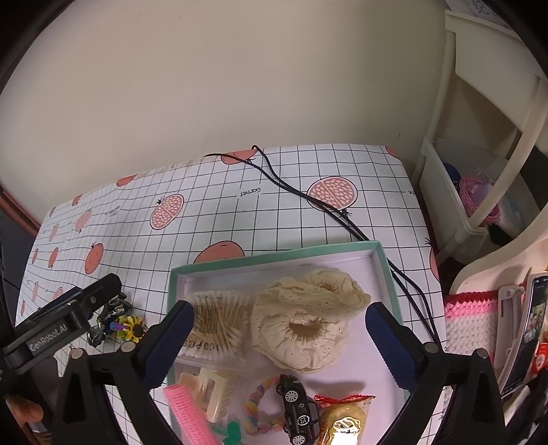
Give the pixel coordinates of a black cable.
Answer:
[308,198]

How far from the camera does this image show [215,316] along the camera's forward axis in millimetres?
180

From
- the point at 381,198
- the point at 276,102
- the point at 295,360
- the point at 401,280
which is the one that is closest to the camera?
the point at 295,360

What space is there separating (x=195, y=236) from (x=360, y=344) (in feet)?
0.792

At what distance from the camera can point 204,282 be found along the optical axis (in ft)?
0.756

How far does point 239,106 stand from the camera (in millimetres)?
309

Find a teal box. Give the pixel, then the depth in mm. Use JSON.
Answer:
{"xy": [385, 270], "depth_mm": 177}

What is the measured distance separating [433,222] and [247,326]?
1.015ft

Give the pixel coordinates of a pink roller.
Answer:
[188,414]

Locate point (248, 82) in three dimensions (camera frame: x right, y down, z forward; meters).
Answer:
(-0.037, -0.257, 0.271)

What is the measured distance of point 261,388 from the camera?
14.9 cm

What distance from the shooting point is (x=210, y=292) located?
197mm

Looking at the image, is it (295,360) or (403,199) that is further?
(403,199)

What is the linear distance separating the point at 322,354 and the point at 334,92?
14.29 inches

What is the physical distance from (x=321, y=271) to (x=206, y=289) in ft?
0.422

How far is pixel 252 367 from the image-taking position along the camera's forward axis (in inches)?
6.94

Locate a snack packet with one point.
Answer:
(342,417)

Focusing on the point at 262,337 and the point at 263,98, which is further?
the point at 263,98

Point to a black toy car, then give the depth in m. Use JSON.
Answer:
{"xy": [298, 407], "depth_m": 0.113}

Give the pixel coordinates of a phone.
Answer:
[531, 335]

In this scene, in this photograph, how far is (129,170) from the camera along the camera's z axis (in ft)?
1.394

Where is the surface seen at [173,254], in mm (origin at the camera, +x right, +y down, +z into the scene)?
(-138, 22, 271)

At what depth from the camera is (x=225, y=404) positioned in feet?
0.480
